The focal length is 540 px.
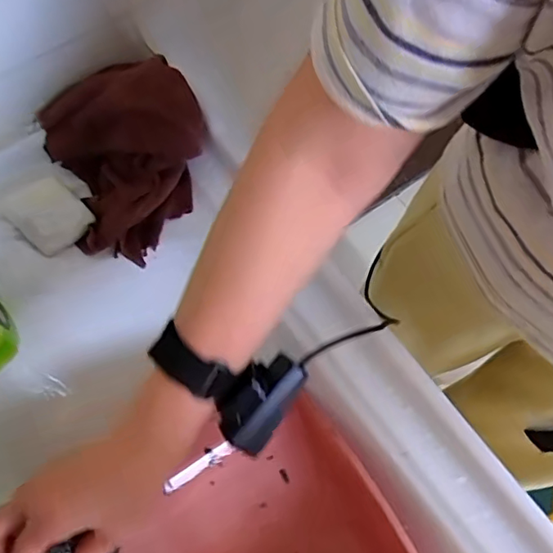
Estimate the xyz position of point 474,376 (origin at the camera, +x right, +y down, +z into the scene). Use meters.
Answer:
(0.277, 0.140, 0.755)

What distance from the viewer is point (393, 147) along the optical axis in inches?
12.14

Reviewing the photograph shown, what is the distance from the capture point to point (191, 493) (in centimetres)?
47.1

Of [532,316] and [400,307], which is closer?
[532,316]

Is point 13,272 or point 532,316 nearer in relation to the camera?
point 532,316

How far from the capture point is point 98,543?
0.37 meters

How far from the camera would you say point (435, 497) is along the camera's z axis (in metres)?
0.44

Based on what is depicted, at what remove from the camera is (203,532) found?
1.534 feet

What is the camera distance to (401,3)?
219 millimetres

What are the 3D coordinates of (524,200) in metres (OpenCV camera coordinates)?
(0.177, -0.054, 0.386)

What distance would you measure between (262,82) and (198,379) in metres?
0.46

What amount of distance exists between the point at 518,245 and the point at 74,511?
356 mm

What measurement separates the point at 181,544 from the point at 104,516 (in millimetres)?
131

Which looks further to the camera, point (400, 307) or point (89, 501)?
point (400, 307)

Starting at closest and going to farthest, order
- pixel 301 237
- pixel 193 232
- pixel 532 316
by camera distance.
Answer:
pixel 301 237
pixel 532 316
pixel 193 232

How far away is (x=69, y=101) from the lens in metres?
0.49

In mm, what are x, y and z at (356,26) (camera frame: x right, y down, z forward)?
(35, -111, 240)

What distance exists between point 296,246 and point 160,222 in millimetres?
237

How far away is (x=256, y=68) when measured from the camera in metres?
0.66

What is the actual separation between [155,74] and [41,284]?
21.7 centimetres

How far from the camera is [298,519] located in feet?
1.62

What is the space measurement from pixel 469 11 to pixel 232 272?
0.18 m

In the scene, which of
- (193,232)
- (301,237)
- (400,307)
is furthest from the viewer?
(400,307)
